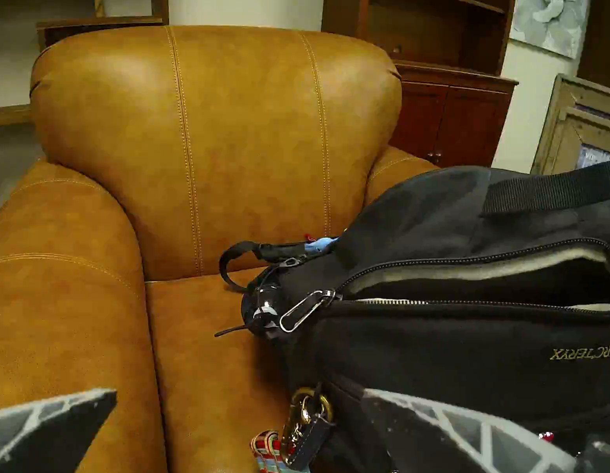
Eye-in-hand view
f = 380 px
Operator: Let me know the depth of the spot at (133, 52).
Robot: Maybe 68.6 cm.
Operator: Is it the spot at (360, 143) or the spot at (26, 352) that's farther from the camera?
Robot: The spot at (360, 143), it's more distant.
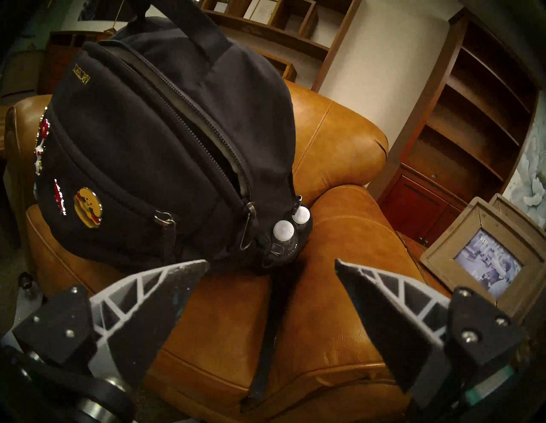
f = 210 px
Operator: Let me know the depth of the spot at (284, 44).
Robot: Maybe 152.9 cm.
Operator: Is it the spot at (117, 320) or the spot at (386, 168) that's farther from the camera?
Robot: The spot at (386, 168), it's more distant.
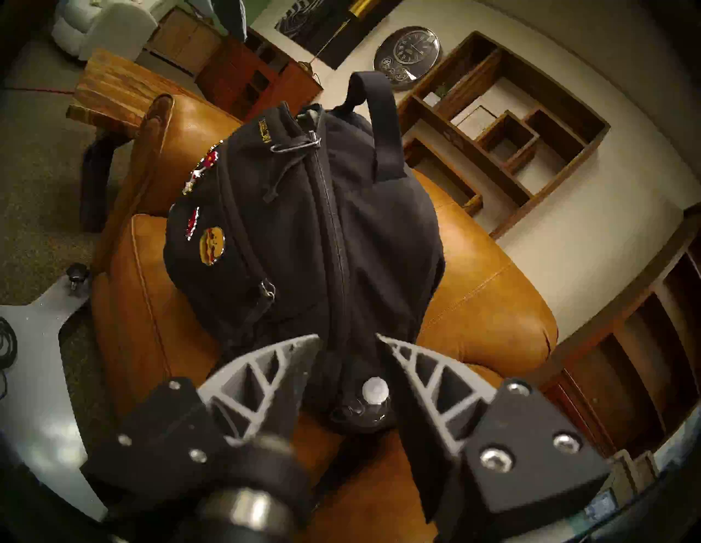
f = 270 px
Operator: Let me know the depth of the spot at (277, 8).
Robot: Maybe 287.8 cm.
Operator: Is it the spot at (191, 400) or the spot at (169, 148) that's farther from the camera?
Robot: The spot at (169, 148), it's more distant.
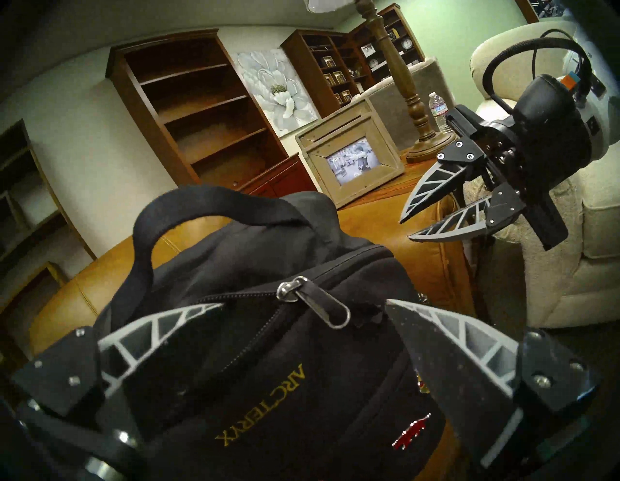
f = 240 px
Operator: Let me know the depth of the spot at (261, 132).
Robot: Maybe 203.8 cm.
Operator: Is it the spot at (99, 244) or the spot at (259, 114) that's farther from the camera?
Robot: The spot at (259, 114), it's more distant.
